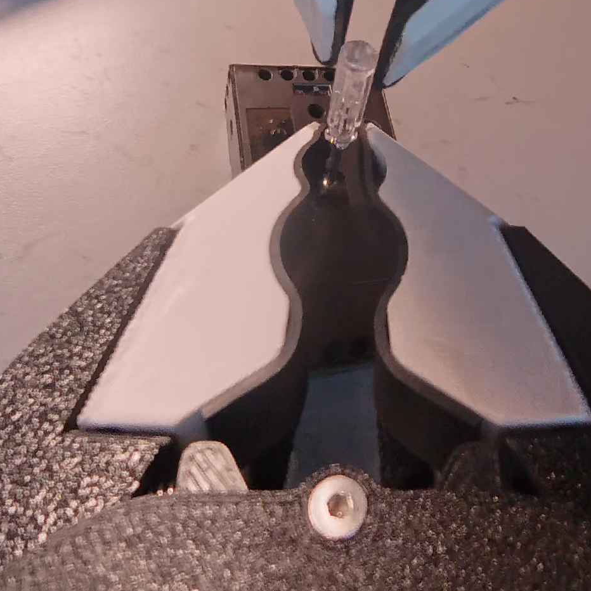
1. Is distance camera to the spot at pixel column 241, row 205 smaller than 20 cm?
yes
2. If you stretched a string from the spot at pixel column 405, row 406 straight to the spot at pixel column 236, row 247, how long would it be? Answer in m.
The distance is about 0.040 m.
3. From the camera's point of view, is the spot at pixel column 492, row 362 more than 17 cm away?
no
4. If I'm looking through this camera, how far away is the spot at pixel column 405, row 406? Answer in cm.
Somewhere near 7.7 cm.
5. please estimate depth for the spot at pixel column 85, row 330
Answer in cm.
Around 8.3 cm.
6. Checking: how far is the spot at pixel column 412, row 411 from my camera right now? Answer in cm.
Close to 7.6 cm.
